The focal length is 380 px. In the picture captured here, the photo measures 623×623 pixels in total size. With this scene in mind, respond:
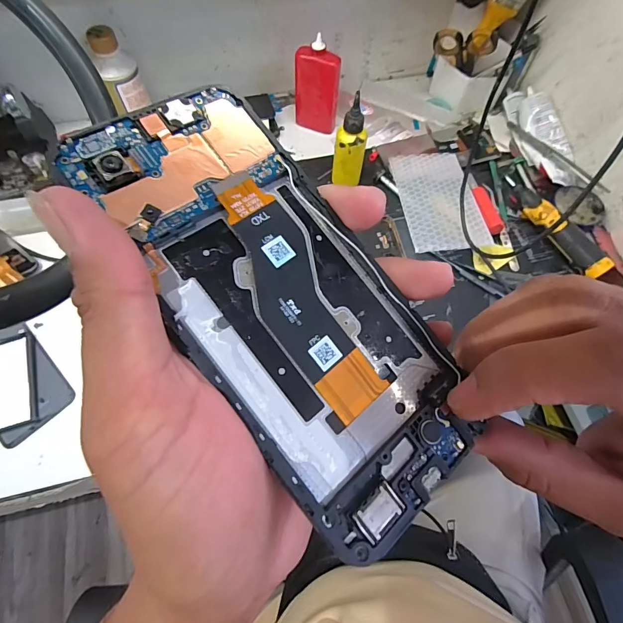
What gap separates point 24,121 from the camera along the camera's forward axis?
1.446ft

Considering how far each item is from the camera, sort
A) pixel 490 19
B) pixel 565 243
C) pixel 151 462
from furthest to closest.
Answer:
pixel 490 19 > pixel 565 243 > pixel 151 462

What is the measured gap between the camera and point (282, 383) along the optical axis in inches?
4.80

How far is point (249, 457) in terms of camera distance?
0.347 feet

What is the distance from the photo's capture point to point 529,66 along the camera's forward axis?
0.53m

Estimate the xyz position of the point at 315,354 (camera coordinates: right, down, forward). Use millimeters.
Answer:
(1, 14, 127)

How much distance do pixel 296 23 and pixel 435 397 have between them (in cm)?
54.7

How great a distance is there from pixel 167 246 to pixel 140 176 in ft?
0.08

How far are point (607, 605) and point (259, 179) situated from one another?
21.36 inches

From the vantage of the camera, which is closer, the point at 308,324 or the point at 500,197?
the point at 308,324

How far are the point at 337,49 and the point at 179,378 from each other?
1.896ft

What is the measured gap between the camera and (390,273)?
14.3cm

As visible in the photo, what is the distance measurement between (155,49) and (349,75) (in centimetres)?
26.9

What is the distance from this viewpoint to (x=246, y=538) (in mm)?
103

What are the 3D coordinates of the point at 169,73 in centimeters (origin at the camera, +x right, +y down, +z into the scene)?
(-19.0, -31.9, 51.1)

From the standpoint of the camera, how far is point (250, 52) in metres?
0.51

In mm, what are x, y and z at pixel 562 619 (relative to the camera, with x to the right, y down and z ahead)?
(338, 415, 514)

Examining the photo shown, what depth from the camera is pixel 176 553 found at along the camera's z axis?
0.09 meters

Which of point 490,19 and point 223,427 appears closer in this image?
point 223,427

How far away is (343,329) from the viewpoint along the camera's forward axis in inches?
5.24

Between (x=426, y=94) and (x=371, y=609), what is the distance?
637 millimetres

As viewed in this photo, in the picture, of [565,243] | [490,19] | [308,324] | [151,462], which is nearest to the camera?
[151,462]

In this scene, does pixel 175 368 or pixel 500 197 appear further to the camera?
pixel 500 197
